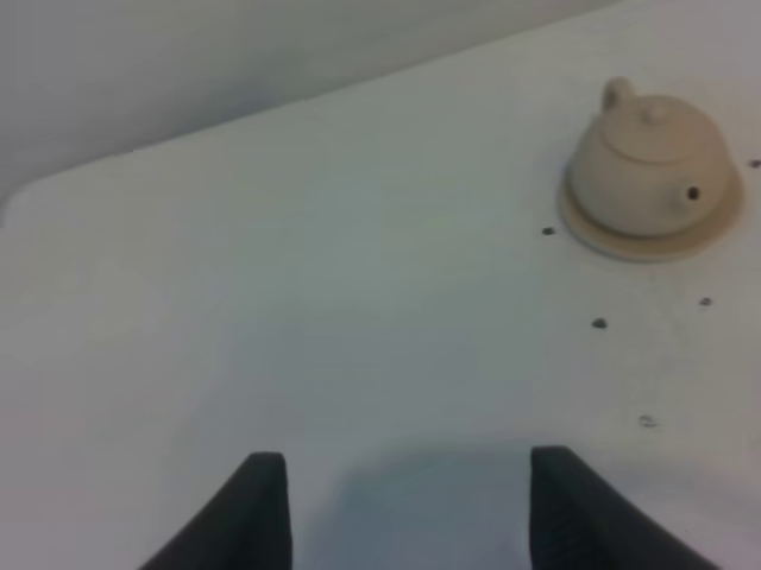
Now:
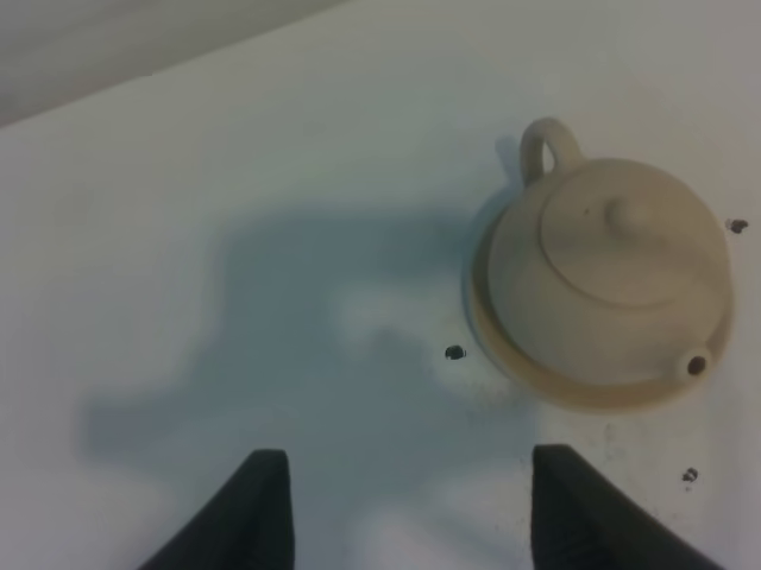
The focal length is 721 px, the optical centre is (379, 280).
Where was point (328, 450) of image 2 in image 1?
[434, 287]
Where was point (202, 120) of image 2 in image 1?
[365, 122]
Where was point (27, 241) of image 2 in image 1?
[254, 185]
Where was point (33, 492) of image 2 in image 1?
[254, 306]
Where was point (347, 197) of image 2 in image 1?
[455, 161]
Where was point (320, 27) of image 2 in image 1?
[443, 72]
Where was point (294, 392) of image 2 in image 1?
[414, 259]
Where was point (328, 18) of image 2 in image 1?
[449, 67]
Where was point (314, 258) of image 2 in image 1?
[431, 192]
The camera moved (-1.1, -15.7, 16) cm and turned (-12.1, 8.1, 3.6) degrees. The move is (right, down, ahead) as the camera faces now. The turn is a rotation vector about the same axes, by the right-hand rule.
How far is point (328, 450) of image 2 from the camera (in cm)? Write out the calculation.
Match in image 1: (434, 287)
Lens distortion: small
Corrected for the turn = (434, 287) rotated by (12.1, -8.1, -3.6) degrees = (327, 132)
Disparity in y = 132 - 450 = -318 px
Pixels from centre = 132 - 280 = -148 px
Depth = (focal length * move down - pixels from centre * move ahead) / disparity = (721 * (-15.7) - (-148) * 16) / (-318) = (-11319.7 - (-2368)) / (-318) = -8951.7 / (-318) = 28.2 cm
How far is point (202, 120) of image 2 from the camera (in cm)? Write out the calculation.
Match in image 1: (365, 122)
Lens distortion: small
Corrected for the turn = (365, 122) rotated by (12.1, -8.1, -3.6) degrees = (241, -47)
Disparity in y = -47 - 120 = -167 px
Pixels from centre = -47 - 280 = -327 px
Depth = (focal length * move down - pixels from centre * move ahead) / disparity = (721 * (-15.7) - (-327) * 16) / (-167) = (-11319.7 - (-5232)) / (-167) = -6087.7 / (-167) = 36.5 cm
